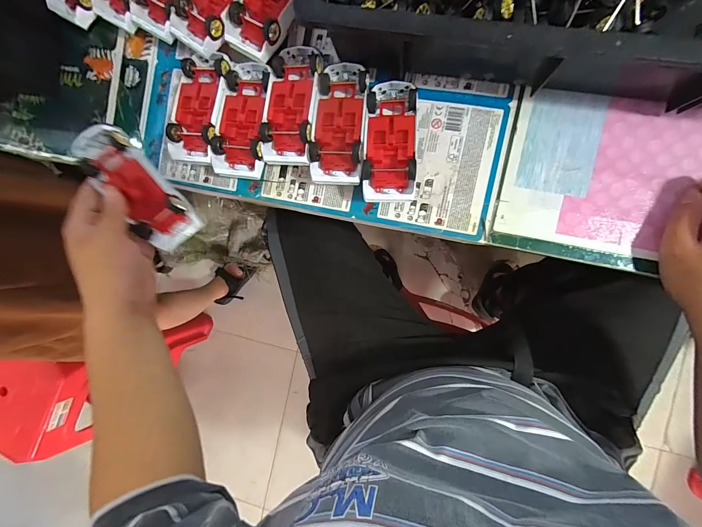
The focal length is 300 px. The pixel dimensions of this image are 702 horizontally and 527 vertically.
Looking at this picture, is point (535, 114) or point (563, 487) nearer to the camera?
point (563, 487)

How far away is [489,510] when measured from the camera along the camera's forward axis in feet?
0.72

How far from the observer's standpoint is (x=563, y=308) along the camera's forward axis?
0.47 meters

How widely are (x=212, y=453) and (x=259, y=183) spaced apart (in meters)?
1.07

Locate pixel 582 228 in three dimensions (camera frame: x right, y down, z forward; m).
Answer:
(0.236, -0.036, 0.309)

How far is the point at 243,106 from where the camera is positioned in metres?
0.33

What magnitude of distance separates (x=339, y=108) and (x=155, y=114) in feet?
0.80

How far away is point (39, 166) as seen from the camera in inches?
22.10

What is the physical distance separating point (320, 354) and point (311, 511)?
0.25 m

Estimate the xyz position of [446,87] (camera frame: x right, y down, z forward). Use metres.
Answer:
(0.102, -0.189, 0.326)

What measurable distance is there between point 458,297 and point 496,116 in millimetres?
783

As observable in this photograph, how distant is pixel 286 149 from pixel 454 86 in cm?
19.2

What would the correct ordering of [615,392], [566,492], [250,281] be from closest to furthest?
[566,492]
[615,392]
[250,281]

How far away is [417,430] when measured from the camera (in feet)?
0.97

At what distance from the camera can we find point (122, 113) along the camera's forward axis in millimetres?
388

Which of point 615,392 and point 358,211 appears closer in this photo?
point 358,211

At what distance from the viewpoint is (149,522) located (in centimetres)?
25.0

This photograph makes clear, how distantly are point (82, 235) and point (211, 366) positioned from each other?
95.1 cm

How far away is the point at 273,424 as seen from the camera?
1.11 metres

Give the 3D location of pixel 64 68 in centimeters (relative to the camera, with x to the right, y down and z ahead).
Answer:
(-37.6, -25.5, 39.8)

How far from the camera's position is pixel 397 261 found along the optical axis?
107.3 centimetres

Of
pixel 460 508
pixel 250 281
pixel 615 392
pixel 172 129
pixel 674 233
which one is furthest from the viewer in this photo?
pixel 250 281

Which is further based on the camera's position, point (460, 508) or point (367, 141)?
point (367, 141)
